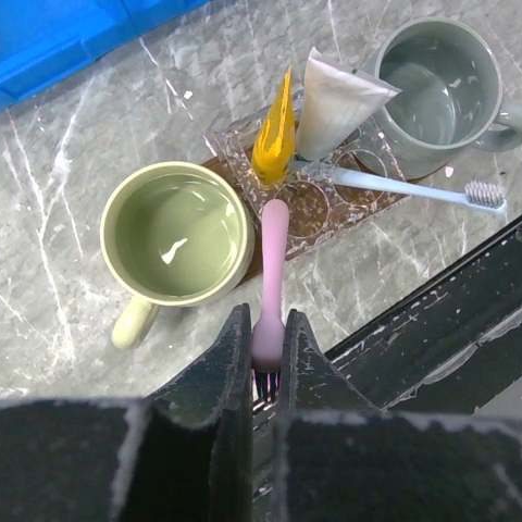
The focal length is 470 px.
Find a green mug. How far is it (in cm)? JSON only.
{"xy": [176, 223], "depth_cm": 37.3}
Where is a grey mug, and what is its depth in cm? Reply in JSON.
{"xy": [433, 59], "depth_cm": 36.8}
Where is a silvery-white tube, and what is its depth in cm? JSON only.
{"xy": [346, 95], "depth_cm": 25.4}
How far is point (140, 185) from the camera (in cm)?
30.4
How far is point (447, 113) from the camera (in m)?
0.396
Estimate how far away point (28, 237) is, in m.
0.391
